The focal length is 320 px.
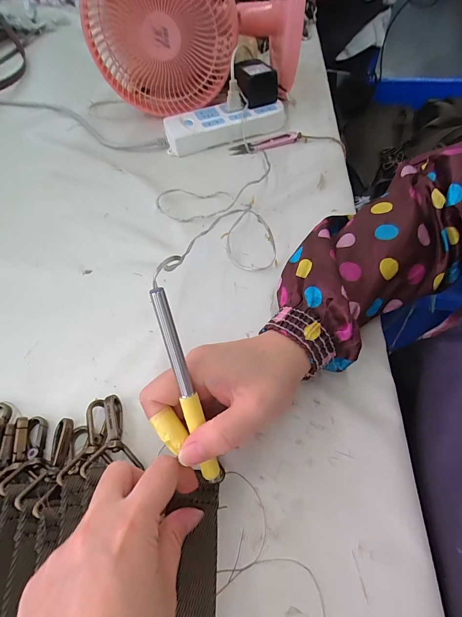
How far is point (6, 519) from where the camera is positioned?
0.659ft

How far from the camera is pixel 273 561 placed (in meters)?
0.203

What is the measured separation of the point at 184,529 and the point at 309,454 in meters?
0.099

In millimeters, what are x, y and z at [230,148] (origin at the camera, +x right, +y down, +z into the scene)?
(0, -242, 490)

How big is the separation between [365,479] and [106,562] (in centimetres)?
16.9

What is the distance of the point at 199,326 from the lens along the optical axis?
29.7 cm

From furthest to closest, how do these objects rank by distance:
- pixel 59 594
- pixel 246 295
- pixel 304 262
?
pixel 246 295 → pixel 304 262 → pixel 59 594

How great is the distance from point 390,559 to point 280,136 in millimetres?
504

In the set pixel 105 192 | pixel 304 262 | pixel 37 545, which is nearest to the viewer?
pixel 37 545

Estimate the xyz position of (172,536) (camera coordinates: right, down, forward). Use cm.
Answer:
(-3.5, 13.6, 19.2)

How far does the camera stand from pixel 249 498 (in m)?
0.225

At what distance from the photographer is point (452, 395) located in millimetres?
228

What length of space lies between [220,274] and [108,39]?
45.8 centimetres

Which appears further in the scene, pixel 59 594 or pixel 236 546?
pixel 236 546

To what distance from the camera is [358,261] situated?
259 millimetres

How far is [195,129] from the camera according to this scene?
1.574 ft

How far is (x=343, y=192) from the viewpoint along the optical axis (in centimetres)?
40.6

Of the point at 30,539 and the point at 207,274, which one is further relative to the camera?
the point at 207,274

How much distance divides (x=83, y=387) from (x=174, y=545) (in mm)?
148

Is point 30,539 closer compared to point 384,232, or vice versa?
point 30,539

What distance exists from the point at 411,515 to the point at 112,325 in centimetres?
28.3

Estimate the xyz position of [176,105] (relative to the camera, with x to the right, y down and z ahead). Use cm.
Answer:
(-9.1, -33.9, 54.0)

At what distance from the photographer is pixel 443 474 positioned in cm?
21.3
